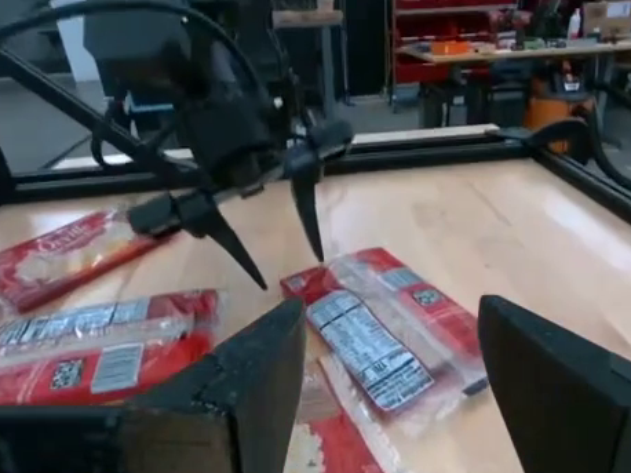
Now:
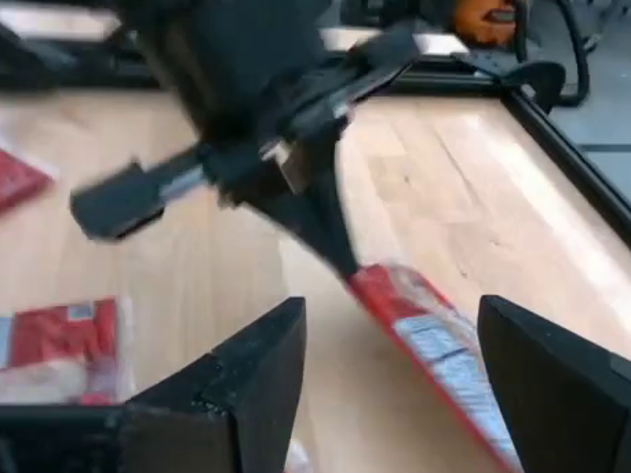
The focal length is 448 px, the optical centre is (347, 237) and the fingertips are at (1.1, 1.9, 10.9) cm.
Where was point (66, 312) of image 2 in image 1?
[183, 294]
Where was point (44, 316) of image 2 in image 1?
[169, 296]
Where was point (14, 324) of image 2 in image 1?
[151, 300]
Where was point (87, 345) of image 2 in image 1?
[195, 309]
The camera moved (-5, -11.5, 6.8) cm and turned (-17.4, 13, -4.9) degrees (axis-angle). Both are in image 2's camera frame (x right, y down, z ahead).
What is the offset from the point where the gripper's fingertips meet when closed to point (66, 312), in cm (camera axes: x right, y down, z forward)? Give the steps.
Match in image 1: (183, 294)
Lens distortion: small
Corrected for the turn = (183, 294) rotated by (17.4, -13, 4.9) degrees = (52, 134)
Disparity in y = 134 - 312 = -178 px
Pixels from centre = 134 - 237 = -103 px
Depth = (focal length · move down - pixels from centre · move ahead) / disparity = (448 · (-11.5) - (-103) · 6.8) / (-178) = (-5152 - (-700.4)) / (-178) = -4451.6 / (-178) = 25.0 cm
Right of the camera ≈ -15.9 cm
Down from the camera ≈ 4.2 cm
From the fingertips = (right, down, depth) - fingertips = (-15.9, 4.2, 25.0) - (1.1, 1.9, 10.9) = (-17.0, 2.3, 14.1) cm
Is that point where the fingertips would close? no
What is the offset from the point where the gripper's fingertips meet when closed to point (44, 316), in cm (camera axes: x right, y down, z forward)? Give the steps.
Match in image 1: (169, 296)
Lens distortion: small
Corrected for the turn = (169, 296) rotated by (17.4, -13, 4.9) degrees = (34, 134)
Disparity in y = 134 - 316 = -182 px
Pixels from centre = 134 - 237 = -103 px
Depth = (focal length · move down - pixels from centre · move ahead) / disparity = (448 · (-11.5) - (-103) · 6.8) / (-182) = (-5152 - (-700.4)) / (-182) = -4451.6 / (-182) = 24.5 cm
Right of the camera ≈ -16.8 cm
Down from the camera ≈ 4.4 cm
From the fingertips = (right, down, depth) - fingertips = (-16.8, 4.4, 24.5) - (1.1, 1.9, 10.9) = (-17.9, 2.5, 13.6) cm
Is that point where the fingertips would close? no
